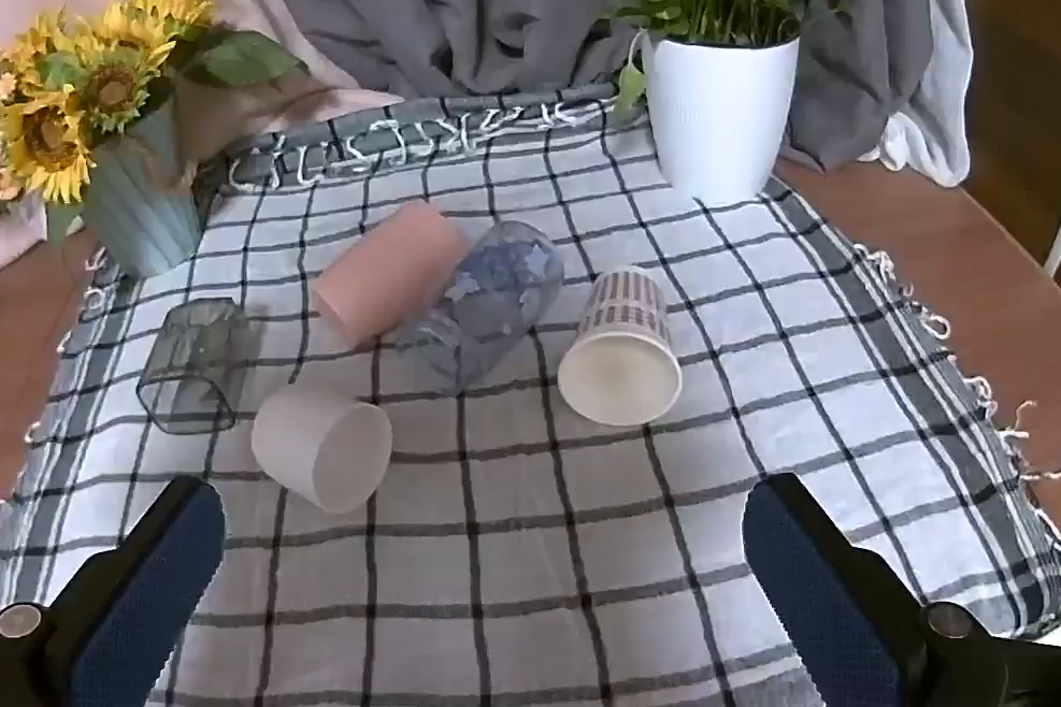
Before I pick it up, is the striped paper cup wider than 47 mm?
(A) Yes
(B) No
(A) Yes
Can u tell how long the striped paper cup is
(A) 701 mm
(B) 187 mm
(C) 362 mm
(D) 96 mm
(D) 96 mm
